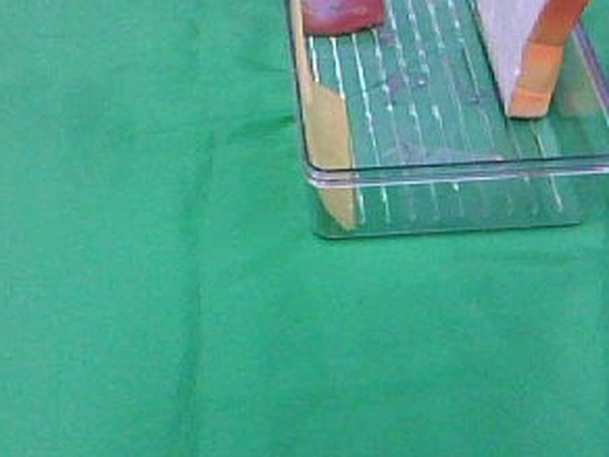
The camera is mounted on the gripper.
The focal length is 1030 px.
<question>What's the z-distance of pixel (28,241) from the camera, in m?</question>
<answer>0.442 meters</answer>
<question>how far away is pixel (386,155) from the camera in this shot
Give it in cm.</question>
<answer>47.5 centimeters</answer>
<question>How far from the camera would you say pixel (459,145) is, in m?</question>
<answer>0.481 meters</answer>
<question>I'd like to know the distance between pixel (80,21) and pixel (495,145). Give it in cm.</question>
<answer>22.2 centimeters</answer>
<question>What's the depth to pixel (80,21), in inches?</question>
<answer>20.9 inches</answer>
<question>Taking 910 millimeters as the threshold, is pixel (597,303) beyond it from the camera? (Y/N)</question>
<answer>N</answer>
